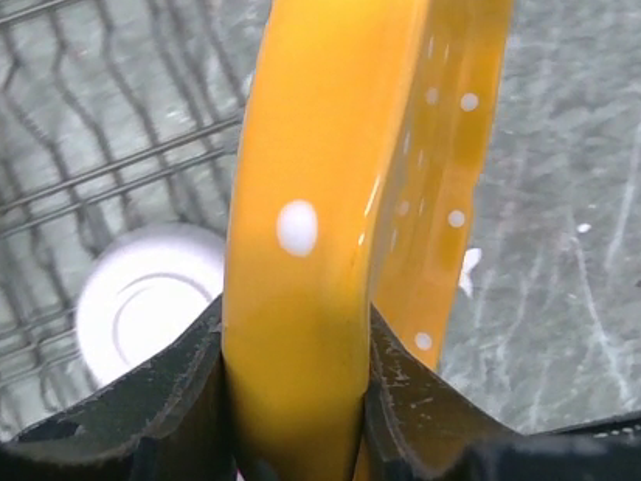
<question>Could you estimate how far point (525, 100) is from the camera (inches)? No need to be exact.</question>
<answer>17</answer>
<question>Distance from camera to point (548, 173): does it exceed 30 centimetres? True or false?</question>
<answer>true</answer>
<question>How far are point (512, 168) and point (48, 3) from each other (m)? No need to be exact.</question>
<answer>0.30</answer>
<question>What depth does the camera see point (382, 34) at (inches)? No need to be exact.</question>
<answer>4</answer>
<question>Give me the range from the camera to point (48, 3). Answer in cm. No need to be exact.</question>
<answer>39</answer>
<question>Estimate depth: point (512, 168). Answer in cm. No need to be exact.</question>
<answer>43</answer>
